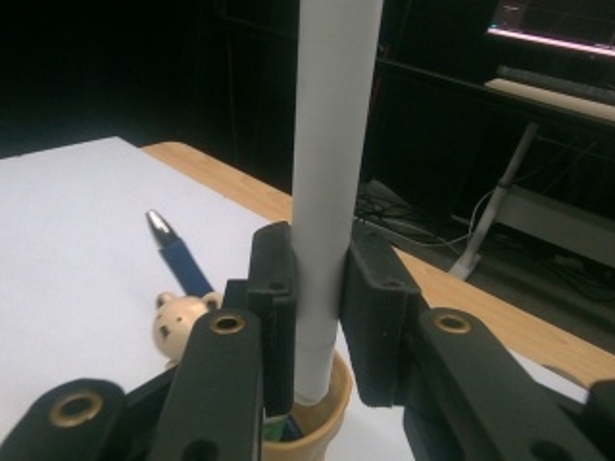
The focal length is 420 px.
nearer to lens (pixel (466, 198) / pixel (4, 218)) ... pixel (4, 218)
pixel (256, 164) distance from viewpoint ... 1.52m
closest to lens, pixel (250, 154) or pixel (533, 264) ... pixel (250, 154)
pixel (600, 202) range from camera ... 1.68m
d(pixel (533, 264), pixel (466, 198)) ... 0.45m
